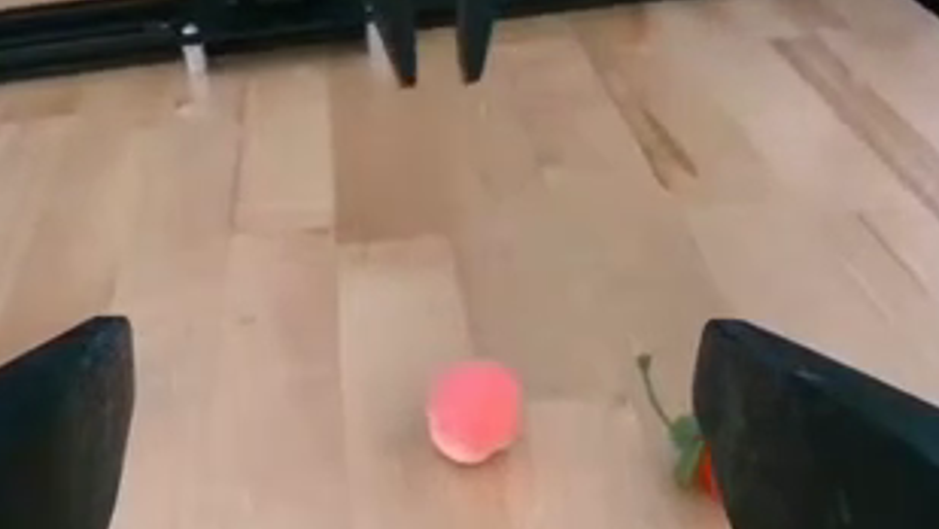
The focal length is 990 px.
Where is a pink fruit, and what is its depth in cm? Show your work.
Position in the image: (475, 393)
Edge pixels: (475, 363), (475, 463)
Size in the image = 463 - 363 = 100 px
True size: about 3.1 cm
Depth = focal length * true size / size in the image = 990 * 3.1 / 100 = 30.7 cm
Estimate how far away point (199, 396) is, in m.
0.352
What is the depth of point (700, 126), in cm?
46.0
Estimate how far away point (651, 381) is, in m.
0.331
